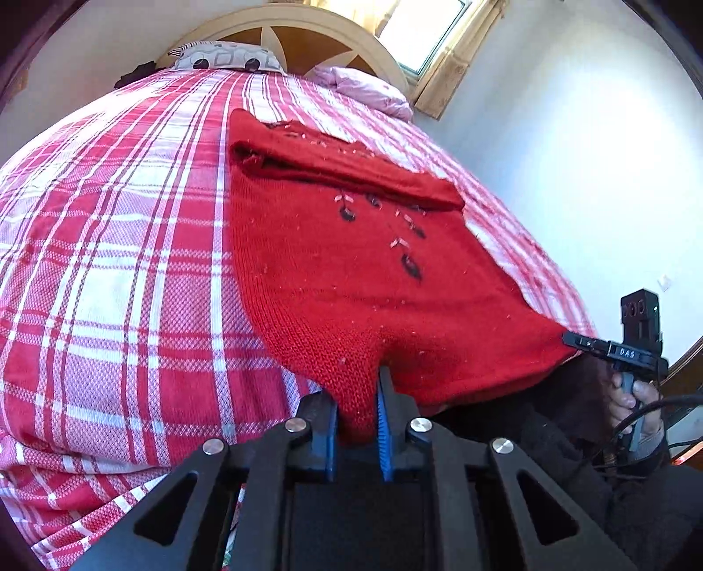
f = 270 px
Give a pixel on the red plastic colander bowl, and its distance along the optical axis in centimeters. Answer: not found
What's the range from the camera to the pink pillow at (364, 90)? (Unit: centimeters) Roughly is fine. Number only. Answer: 113
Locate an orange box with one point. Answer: can't see any orange box
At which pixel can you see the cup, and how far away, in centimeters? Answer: not in view
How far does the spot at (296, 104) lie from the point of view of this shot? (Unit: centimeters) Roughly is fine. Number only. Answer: 63
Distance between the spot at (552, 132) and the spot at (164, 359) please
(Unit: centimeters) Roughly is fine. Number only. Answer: 225
